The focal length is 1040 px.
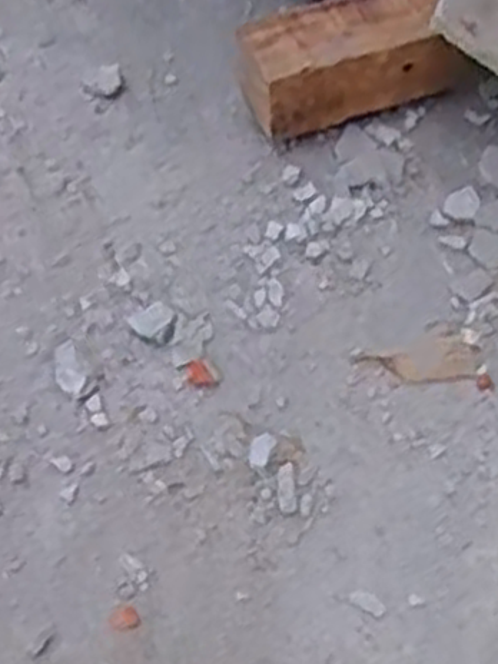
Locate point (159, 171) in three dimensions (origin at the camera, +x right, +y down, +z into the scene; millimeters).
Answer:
(-47, -83, 559)

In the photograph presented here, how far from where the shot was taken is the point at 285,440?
1.548 ft

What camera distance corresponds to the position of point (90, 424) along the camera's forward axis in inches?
19.00

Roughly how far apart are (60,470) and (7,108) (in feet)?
0.713

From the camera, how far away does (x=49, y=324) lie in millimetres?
513

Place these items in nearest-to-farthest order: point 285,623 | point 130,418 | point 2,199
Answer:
point 285,623, point 130,418, point 2,199

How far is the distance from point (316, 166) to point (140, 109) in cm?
10.5

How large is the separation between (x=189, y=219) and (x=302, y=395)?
0.115 m

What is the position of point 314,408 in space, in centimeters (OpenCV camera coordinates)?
(3.0, 3.6, 48.3)

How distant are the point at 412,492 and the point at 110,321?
168 millimetres

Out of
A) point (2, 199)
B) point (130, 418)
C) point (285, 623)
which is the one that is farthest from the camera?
point (2, 199)

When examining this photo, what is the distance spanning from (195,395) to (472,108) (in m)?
0.217

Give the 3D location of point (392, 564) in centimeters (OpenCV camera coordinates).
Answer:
(6.2, 10.0, 44.1)

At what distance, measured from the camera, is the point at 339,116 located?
547 millimetres

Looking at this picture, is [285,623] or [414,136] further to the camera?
[414,136]

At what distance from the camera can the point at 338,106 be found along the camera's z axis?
1.777 ft

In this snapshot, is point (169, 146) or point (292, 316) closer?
point (292, 316)

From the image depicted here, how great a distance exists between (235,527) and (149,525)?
3.8cm

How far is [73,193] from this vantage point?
557 mm

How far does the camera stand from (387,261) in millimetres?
522

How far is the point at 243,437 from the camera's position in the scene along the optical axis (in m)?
0.477

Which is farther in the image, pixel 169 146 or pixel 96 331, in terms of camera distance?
pixel 169 146

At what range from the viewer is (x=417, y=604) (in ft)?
1.416
